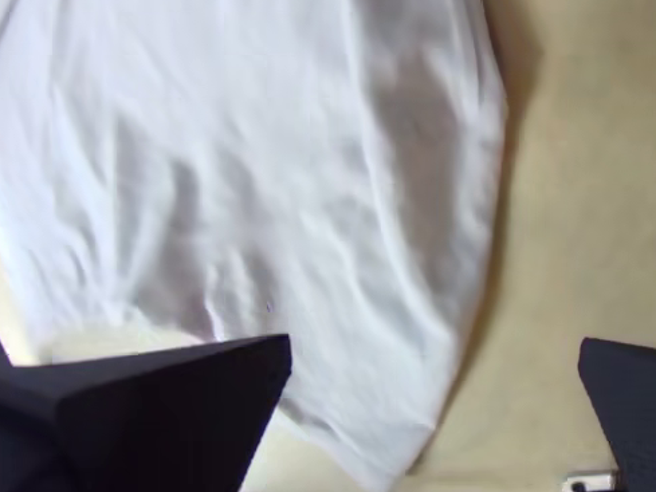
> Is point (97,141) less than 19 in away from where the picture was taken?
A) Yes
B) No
A
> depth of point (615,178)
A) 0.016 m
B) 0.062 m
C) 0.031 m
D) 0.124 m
D
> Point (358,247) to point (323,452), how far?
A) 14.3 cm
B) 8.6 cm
A
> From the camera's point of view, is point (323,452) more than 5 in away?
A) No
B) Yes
B
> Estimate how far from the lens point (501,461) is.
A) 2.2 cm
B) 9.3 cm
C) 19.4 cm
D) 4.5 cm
C
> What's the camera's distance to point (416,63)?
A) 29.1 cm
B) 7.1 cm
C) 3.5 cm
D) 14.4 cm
D
